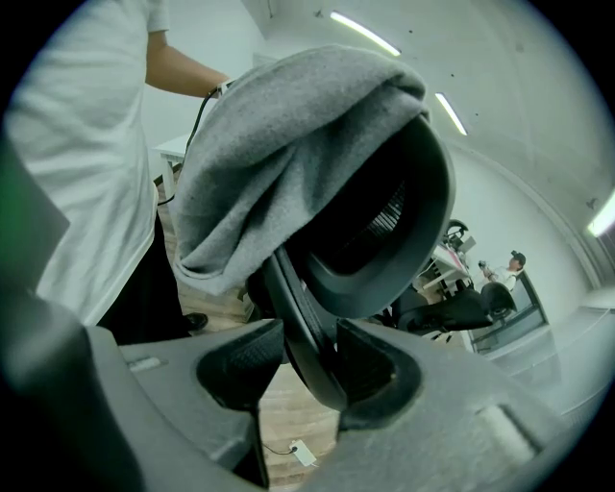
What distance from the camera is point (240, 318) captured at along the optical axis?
3.284ft

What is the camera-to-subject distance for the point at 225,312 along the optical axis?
973 millimetres

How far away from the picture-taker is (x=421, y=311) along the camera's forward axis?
37.54 inches
